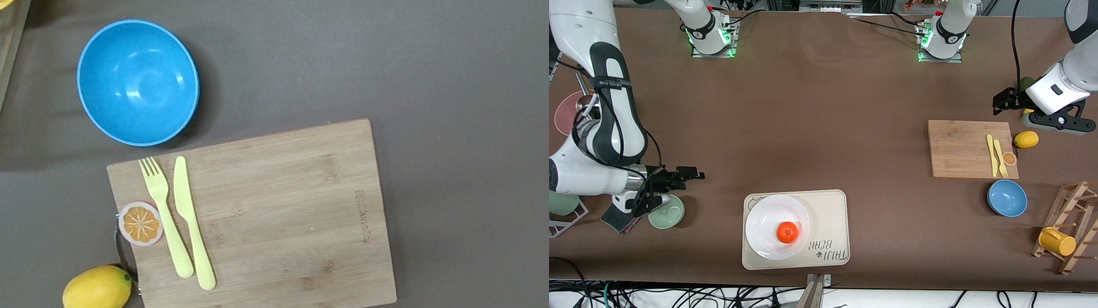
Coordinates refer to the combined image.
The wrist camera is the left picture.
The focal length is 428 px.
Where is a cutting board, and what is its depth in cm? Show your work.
Location: (281, 227)
Endpoints: (134, 248), (383, 210)
Apparent size = sqrt((383 - 134)^2 + (248 - 210)^2) = 252 px
Actual size: about 32.0 cm
Distance = focal length * actual size / apparent size = 428 * 32.0 / 252 = 54.3 cm
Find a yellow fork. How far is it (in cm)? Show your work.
Location: (163, 211)
Endpoints: (148, 158), (188, 277)
Apparent size = sqrt((188 - 148)^2 + (277 - 158)^2) = 126 px
Actual size: about 15.7 cm
Distance = focal length * actual size / apparent size = 428 * 15.7 / 126 = 53.3 cm
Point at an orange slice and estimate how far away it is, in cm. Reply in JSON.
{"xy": [141, 222], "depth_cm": 53.4}
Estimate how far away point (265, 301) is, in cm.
55.5
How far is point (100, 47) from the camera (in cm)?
46.8
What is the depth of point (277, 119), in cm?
52.1
